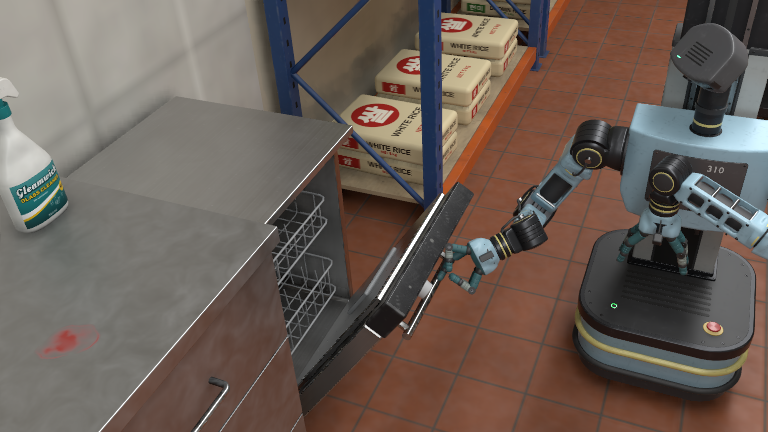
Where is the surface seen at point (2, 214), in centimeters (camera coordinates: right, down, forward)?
(-69.7, -0.3, 132.3)

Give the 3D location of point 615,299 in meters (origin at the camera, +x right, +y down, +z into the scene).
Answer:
(0.616, 0.222, 1.928)

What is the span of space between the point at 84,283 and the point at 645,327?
1344 millimetres

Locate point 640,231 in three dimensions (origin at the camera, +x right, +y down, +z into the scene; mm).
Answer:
(548, 33, 1547)

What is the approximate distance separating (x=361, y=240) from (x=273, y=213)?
1.08m

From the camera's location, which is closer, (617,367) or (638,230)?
(638,230)

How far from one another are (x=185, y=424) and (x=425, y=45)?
1.36m

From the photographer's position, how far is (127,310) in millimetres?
1098

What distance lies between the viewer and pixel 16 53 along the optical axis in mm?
1512

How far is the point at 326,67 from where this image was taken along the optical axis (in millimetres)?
2828

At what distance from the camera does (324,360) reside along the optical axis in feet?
5.51

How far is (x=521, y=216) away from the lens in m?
1.64

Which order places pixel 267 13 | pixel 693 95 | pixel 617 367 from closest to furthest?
pixel 693 95, pixel 617 367, pixel 267 13

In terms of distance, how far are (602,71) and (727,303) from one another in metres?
1.91

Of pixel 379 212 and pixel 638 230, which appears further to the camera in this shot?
pixel 379 212

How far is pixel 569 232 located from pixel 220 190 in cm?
140.0

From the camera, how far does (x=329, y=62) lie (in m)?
2.84

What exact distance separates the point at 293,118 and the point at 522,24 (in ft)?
7.44

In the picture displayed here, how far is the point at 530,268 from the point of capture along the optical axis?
2414mm

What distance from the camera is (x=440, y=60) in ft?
7.18

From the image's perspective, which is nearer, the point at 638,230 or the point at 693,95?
the point at 638,230

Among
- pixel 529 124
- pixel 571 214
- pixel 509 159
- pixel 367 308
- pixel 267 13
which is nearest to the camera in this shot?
pixel 367 308

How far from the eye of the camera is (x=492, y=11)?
3.84m
